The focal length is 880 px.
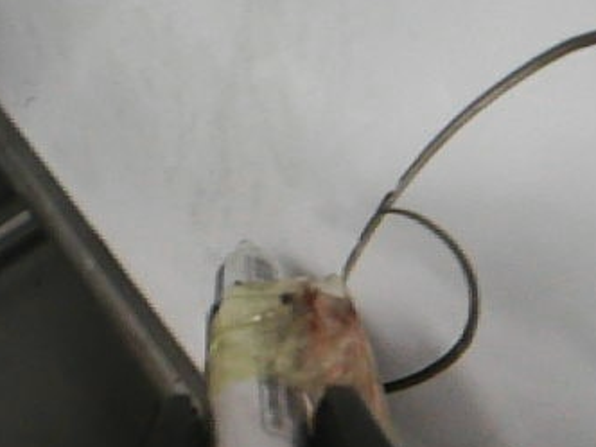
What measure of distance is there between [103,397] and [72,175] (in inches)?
37.04

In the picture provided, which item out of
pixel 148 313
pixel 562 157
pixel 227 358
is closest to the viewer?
pixel 227 358

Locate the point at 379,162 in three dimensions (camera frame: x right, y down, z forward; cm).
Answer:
(2.1, -1.5, 22.2)

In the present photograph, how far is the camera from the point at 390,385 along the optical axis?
0.228 meters

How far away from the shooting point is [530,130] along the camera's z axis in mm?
192

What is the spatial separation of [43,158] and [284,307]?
0.735 feet

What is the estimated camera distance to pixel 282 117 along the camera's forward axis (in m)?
0.245

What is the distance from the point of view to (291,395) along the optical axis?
114 mm

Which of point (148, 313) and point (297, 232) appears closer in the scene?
point (297, 232)

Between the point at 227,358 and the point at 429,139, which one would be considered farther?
the point at 429,139

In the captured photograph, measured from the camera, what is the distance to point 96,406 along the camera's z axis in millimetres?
1207

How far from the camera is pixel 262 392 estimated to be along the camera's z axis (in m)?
0.112

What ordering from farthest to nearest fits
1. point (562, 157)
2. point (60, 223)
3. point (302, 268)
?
point (60, 223), point (302, 268), point (562, 157)

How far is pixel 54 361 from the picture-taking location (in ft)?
4.109

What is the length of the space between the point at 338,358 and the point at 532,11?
96 millimetres

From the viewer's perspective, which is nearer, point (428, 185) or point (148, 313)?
point (428, 185)

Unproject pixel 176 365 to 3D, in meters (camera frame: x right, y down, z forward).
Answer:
(-0.040, 0.047, 0.289)

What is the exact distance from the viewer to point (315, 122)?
23.6 cm

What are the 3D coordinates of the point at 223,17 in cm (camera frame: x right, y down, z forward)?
(-2.2, -6.1, 25.8)

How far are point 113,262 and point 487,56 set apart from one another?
0.539 feet

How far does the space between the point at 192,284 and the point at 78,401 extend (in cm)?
100.0

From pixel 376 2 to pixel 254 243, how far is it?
0.080m

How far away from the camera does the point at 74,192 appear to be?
0.325 metres
